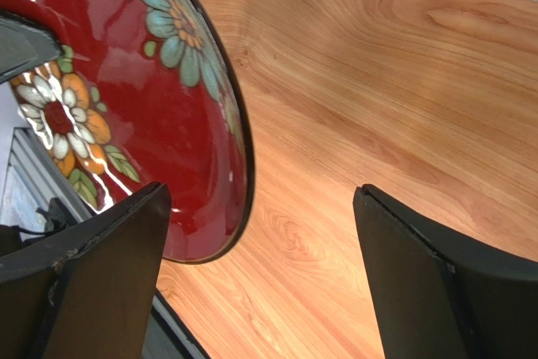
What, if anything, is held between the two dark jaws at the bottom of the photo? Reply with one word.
Nothing
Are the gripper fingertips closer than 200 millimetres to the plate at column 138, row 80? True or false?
true
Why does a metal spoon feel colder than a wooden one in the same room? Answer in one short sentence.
Metal conducts heat away from your hand faster than wood does.
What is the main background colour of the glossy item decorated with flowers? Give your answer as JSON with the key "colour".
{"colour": "red"}
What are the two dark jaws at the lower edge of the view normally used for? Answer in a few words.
Gripping and picking up objects
